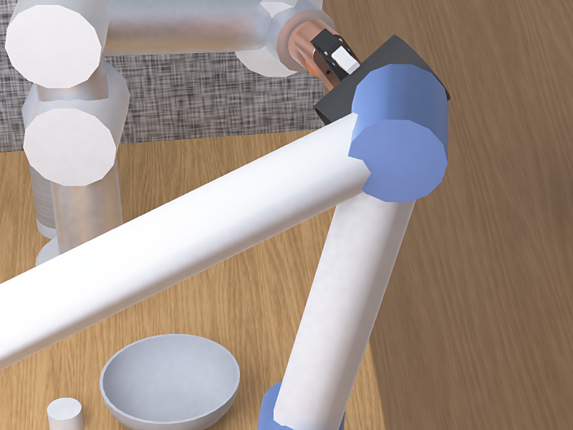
Query: What distance is the bowl at (170, 383) from the camera at?
Result: 182 cm
Query: From the camera, how far is the cap at (65, 414)?
Result: 176 cm
Query: Give me the difference in range between the point at (447, 183) and the point at (193, 283), the first being farther.
Result: 146 cm
Query: As seen in the photo, which lies farther from the camera: the point at (39, 91) or the point at (500, 307)?
Result: the point at (500, 307)
Query: What's the spatial distance between the cap at (65, 414) and the bowl at (170, 383)?
Result: 11 cm
Query: Does the point at (296, 233) or the point at (501, 133) sit farther from the camera?
Result: the point at (501, 133)
Query: What's the depth to the point at (150, 188)?
Result: 211 cm
